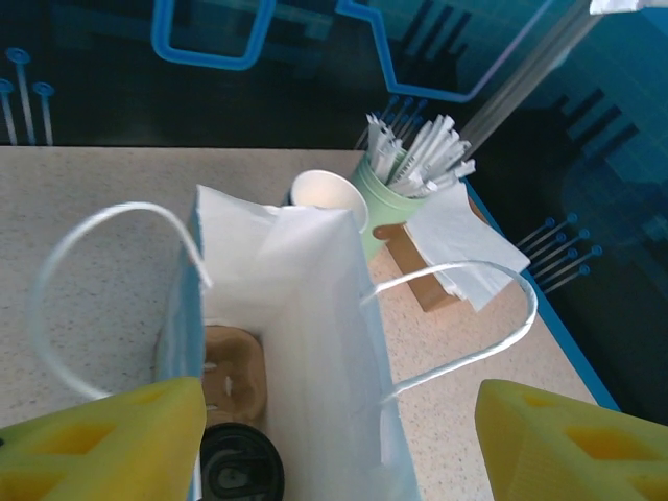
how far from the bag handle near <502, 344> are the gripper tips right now I'd put it at 0.142 meters.
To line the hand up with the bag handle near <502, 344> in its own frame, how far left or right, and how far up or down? Shift 0.083 meters right and 0.064 meters down.
